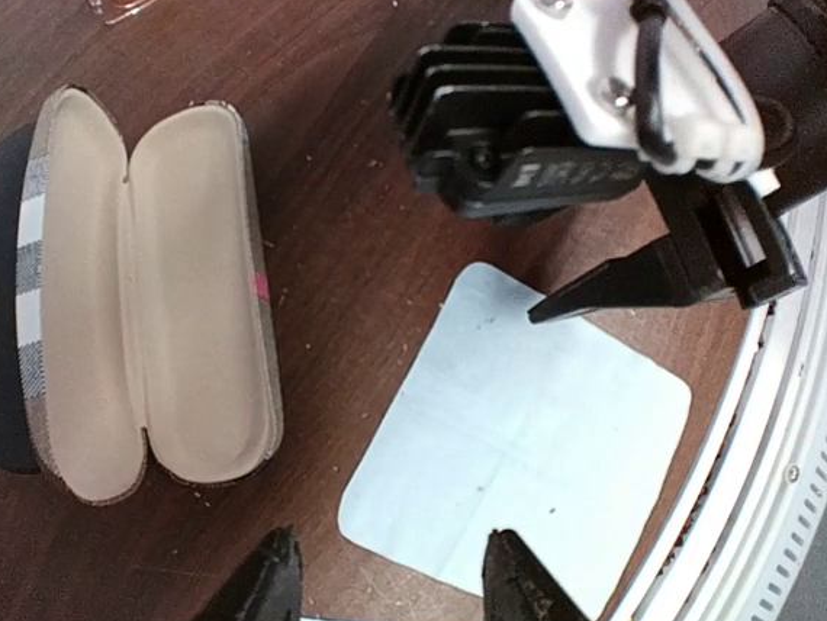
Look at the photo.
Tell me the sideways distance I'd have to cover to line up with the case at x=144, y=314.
left 104 mm
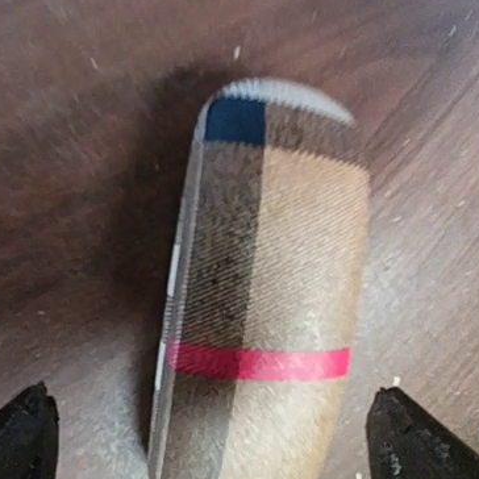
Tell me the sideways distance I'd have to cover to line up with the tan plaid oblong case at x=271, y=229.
right 16 mm
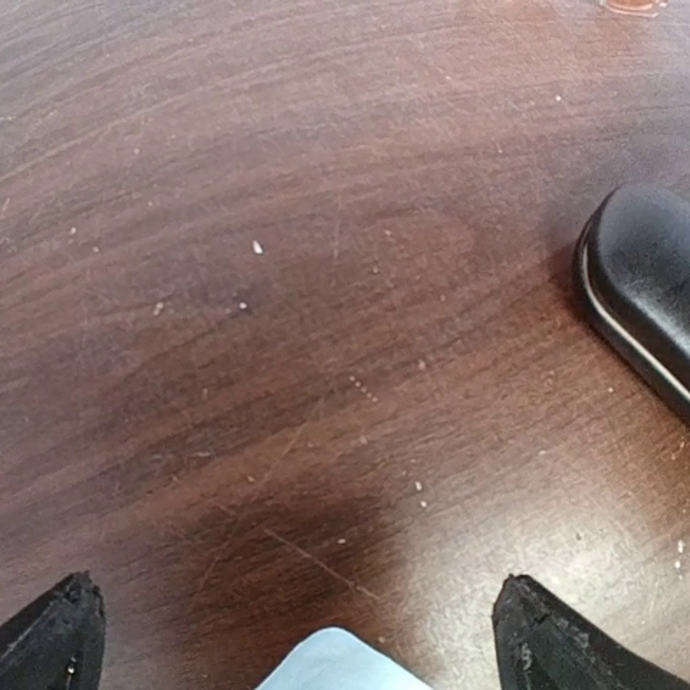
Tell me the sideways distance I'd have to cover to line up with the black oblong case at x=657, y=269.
right 120 mm
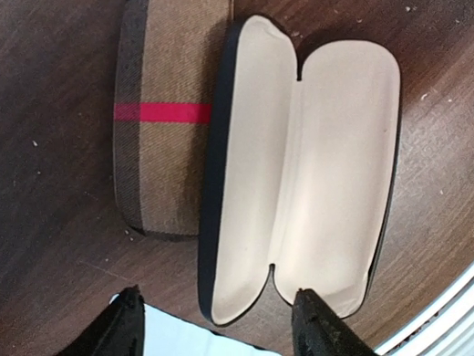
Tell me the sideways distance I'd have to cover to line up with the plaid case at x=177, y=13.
left 21 mm
